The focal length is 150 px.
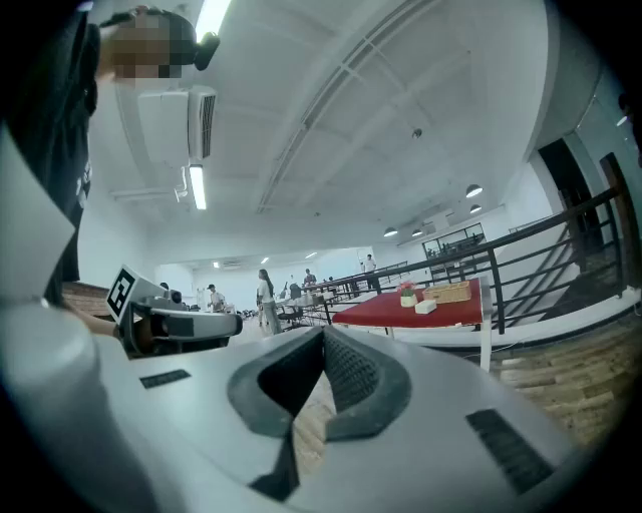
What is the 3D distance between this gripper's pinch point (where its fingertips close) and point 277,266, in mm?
6507

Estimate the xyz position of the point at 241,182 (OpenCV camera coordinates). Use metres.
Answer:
(-1.957, -1.719, 3.226)

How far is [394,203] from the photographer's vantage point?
6235 millimetres

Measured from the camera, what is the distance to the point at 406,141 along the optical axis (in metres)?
2.962

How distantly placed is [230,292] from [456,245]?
34.716 ft

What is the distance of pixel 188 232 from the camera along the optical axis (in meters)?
3.825

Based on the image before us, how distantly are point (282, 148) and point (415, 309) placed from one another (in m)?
3.146

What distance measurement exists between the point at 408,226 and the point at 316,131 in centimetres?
595.6

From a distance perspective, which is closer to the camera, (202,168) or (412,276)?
(202,168)

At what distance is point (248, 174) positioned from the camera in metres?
3.060

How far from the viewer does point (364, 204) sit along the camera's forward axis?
591.0cm

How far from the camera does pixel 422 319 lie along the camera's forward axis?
0.766m

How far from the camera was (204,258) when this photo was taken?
4038 mm

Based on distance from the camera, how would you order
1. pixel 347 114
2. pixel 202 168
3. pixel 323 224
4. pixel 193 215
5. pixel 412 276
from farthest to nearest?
pixel 412 276
pixel 323 224
pixel 193 215
pixel 347 114
pixel 202 168

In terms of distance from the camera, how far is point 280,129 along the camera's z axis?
2.162 m

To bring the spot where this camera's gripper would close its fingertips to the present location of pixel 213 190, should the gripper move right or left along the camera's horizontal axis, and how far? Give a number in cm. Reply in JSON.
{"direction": "left", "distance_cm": 270.6}

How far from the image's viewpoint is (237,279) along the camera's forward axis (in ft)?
20.843

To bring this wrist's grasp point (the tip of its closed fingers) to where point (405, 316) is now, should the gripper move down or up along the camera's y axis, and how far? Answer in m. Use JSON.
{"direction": "down", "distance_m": 0.362}

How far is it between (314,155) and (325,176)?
76.7cm

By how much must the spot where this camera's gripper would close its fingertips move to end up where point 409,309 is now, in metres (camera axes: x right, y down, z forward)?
(0.650, 0.355, 0.879)

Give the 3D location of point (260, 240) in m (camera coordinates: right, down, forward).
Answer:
(-2.022, -0.415, 4.750)

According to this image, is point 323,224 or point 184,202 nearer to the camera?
point 184,202

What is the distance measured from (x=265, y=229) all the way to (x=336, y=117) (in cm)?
376.6

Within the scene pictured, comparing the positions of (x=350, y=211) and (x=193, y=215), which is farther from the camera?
(x=350, y=211)

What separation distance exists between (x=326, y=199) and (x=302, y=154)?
2217 millimetres

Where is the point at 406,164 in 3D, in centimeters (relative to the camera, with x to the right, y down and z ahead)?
(255.6, -268.7, 384.3)

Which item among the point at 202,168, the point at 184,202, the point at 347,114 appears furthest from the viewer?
the point at 184,202
